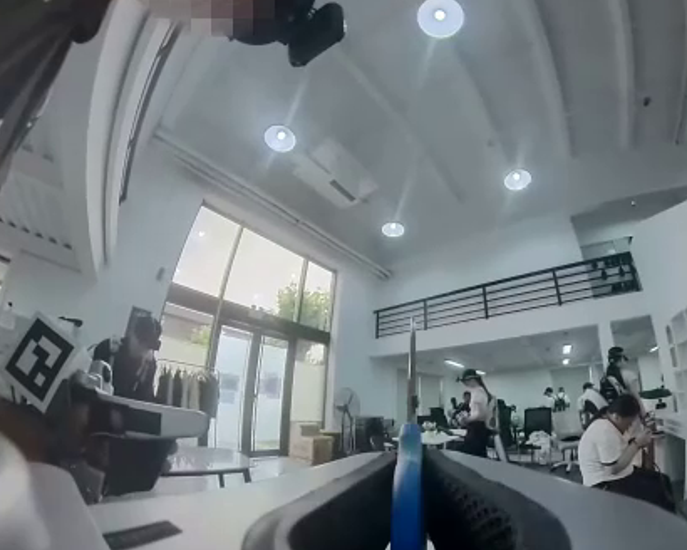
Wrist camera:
In this image, the depth of the spot at (461, 331) is roughly 16 feet.
In the comparison between the spot at (369, 433) and the spot at (392, 369), the closer to the camera is the spot at (369, 433).
The spot at (228, 255) has a depth from the camera of 17 feet.
